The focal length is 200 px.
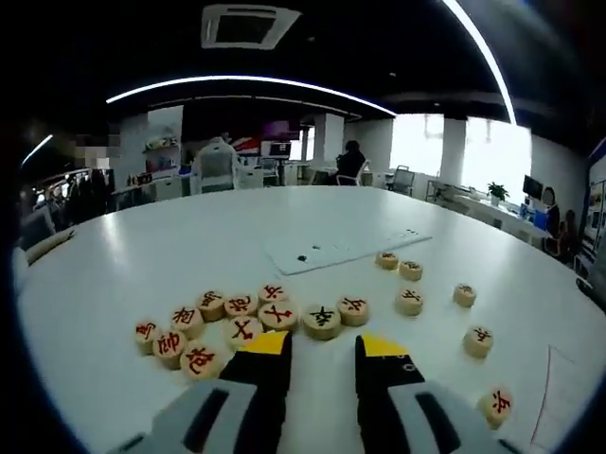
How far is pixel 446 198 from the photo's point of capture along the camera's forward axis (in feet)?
12.269

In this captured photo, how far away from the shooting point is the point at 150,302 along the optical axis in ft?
0.430

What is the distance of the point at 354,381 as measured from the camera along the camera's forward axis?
0.314 ft

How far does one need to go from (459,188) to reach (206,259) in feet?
15.577

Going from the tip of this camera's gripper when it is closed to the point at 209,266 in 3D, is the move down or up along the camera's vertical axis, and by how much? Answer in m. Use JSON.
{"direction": "up", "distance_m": 0.026}

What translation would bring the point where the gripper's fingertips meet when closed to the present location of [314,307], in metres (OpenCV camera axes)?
(0.001, -0.005, 0.017)

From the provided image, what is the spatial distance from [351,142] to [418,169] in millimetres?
2515

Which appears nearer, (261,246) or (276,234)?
(261,246)

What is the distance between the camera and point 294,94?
13.017 ft

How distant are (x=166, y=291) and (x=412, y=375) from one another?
8.02 inches

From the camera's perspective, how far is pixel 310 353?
11.5cm

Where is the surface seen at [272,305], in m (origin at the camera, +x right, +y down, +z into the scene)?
(-0.033, 0.045, 0.140)

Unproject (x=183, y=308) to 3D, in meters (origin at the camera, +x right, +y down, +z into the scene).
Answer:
(-0.101, 0.048, 0.121)

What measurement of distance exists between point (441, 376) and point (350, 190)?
76.0 centimetres

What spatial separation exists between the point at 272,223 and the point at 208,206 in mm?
233

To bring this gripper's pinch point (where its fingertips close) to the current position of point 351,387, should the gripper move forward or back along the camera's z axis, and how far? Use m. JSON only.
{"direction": "back", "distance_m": 0.032}

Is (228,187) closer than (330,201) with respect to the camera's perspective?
No

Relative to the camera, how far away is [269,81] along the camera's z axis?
316.0 cm

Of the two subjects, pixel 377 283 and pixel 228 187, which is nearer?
pixel 377 283

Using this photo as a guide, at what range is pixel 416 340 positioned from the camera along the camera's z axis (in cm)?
12.4

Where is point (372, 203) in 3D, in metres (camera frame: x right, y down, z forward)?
(0.167, -0.123, 0.577)

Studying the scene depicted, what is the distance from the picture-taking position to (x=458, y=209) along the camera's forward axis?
3.504 m

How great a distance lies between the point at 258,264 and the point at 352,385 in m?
0.160

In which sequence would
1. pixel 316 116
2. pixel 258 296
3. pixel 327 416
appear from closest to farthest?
pixel 327 416 < pixel 258 296 < pixel 316 116

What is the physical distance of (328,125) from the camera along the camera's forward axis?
5.418 m

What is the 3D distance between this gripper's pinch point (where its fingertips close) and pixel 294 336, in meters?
0.018

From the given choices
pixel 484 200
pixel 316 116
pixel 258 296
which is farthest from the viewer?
pixel 316 116
